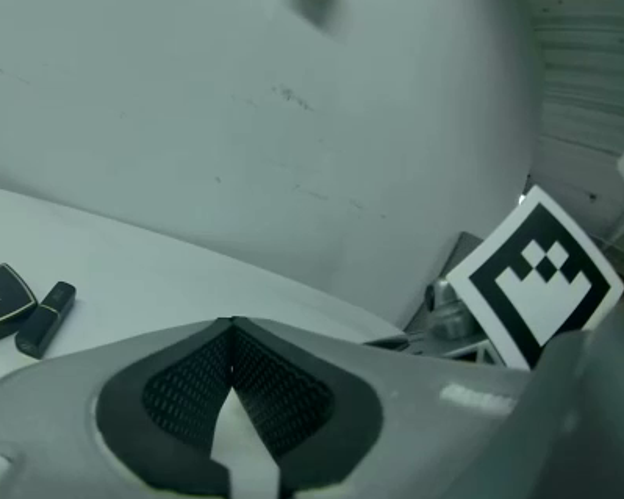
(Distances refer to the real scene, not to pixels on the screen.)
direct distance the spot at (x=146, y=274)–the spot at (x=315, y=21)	0.52 m.
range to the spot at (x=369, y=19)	0.38 m.
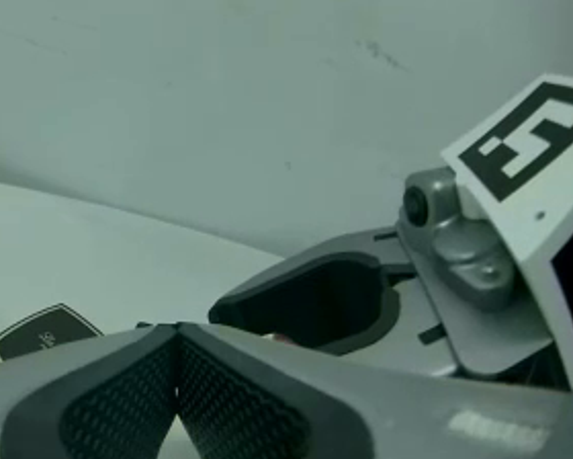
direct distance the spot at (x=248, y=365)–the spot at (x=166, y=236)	0.31 m.
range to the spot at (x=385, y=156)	0.49 m.
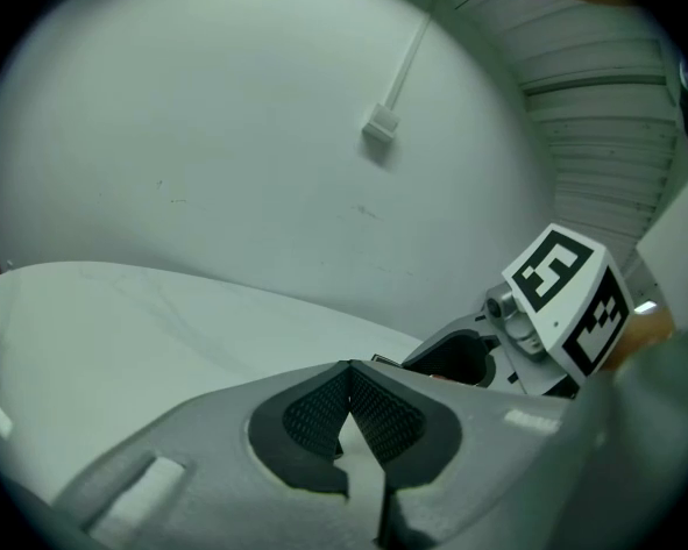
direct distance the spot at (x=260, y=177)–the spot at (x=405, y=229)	0.48 m.
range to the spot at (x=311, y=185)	0.45 m.
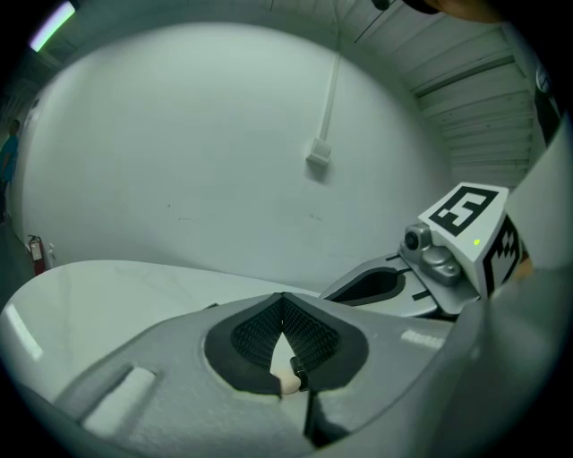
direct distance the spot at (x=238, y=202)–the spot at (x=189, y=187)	0.20 m.
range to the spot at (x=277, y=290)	0.51 m.
